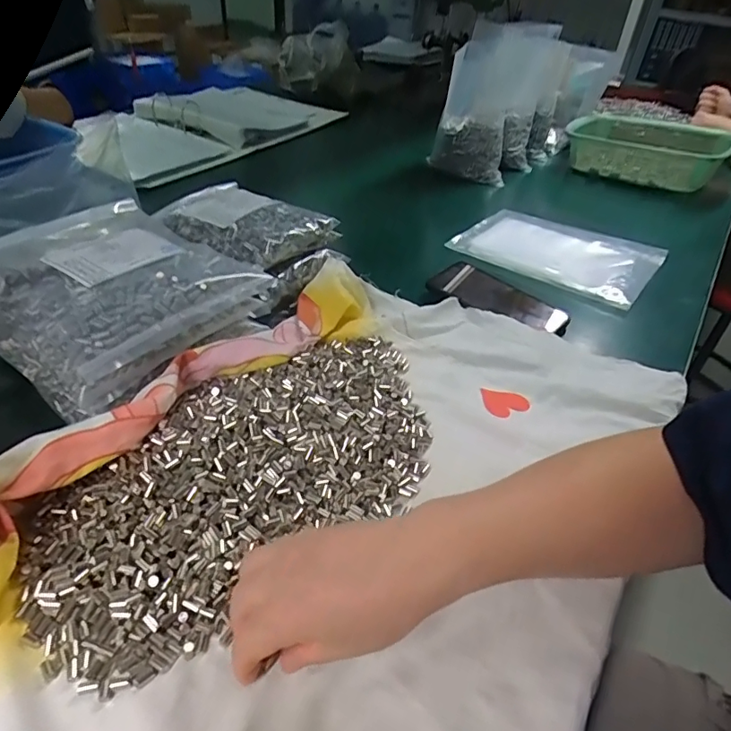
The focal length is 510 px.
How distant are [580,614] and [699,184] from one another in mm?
887

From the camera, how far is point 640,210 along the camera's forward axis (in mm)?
978

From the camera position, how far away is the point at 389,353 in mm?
542

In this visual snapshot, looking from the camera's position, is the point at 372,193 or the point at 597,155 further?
the point at 372,193

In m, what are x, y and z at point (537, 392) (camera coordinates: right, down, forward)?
(0.169, 0.027, 0.501)

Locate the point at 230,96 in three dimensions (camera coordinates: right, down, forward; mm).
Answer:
(-342, -682, 1296)

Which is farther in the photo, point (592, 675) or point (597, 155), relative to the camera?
point (597, 155)

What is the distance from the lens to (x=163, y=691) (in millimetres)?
290

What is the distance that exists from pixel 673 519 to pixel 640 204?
0.873 metres

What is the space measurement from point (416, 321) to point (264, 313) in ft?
0.559

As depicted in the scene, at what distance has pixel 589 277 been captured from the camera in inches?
26.32

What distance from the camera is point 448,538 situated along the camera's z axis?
0.902 feet

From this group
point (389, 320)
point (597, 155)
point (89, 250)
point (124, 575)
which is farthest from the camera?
point (597, 155)

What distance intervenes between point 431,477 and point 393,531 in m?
0.142

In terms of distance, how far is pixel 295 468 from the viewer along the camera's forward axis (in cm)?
39.6

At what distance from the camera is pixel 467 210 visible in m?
1.020

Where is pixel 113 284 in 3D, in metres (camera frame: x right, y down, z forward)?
(-0.206, -0.066, 0.418)

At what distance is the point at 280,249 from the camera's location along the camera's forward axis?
0.540 meters

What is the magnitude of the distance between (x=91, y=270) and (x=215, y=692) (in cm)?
32.7

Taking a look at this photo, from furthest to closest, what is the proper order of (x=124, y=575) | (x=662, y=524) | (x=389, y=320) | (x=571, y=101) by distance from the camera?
(x=571, y=101)
(x=389, y=320)
(x=124, y=575)
(x=662, y=524)

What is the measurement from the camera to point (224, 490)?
1.210 feet

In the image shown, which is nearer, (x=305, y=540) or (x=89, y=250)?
(x=305, y=540)

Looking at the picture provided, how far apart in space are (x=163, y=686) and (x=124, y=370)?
0.230 metres
